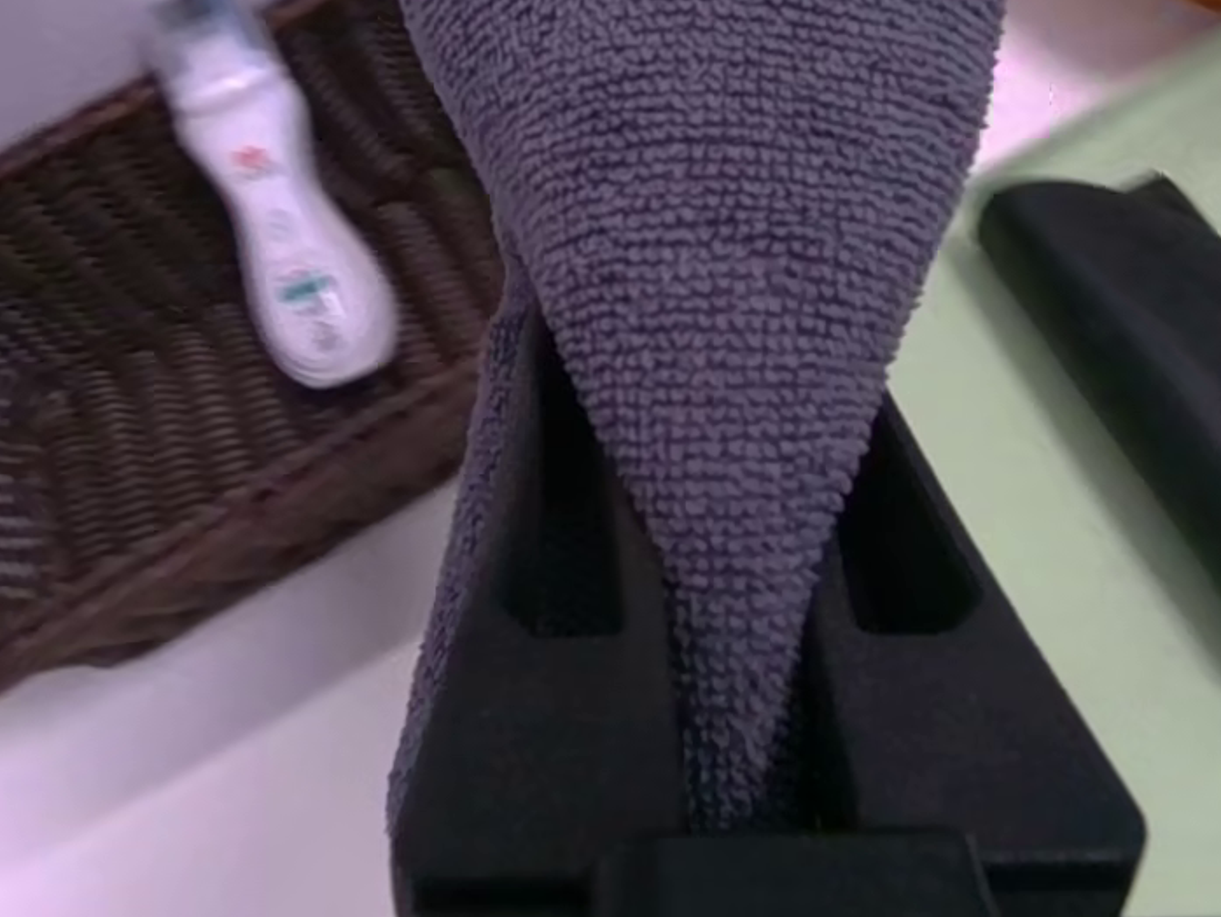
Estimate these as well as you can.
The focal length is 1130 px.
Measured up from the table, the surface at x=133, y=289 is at 0.04 m.
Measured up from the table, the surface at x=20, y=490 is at 0.03 m.
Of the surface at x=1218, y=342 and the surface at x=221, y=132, the surface at x=1218, y=342 is lower.
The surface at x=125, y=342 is 0.02 m above the table.
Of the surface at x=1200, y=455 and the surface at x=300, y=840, the surface at x=1200, y=455 is higher.
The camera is 0.37 m above the table.
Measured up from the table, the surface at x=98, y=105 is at 0.11 m.
